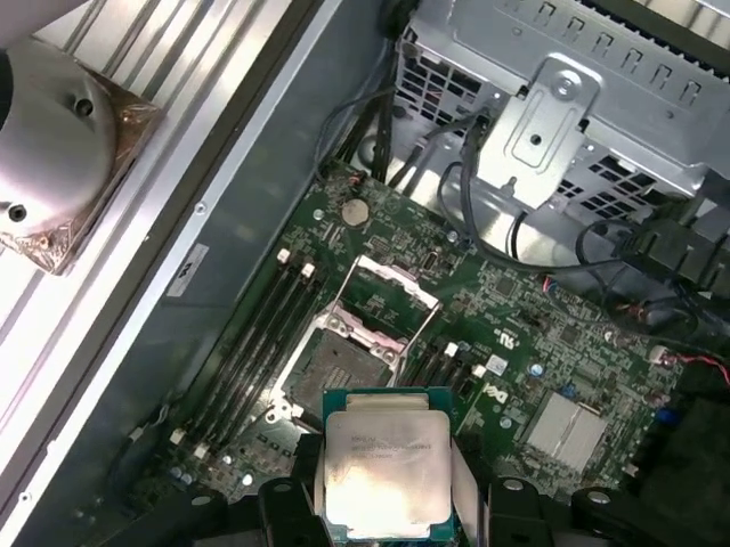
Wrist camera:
- Distance from camera to the spot at pixel 178,41: does it exceed 20 cm?
= Yes.
- For this image, determine the depth of the spot at pixel 319,52. Give it in centimeters.
= 20.9
- Range to the spot at pixel 553,333 in centimeters?
= 32.9
- What's the length of the vector from the spot at pixel 306,178 to the spot at pixel 500,41 in centimeters?
= 15.3
- Along the viewing direction, how far away is the spot at pixel 500,41 in centimeters?
= 26.1
- Could you work out the distance between the spot at pixel 712,488 and the spot at pixel 319,52 in centimeters?
= 31.6
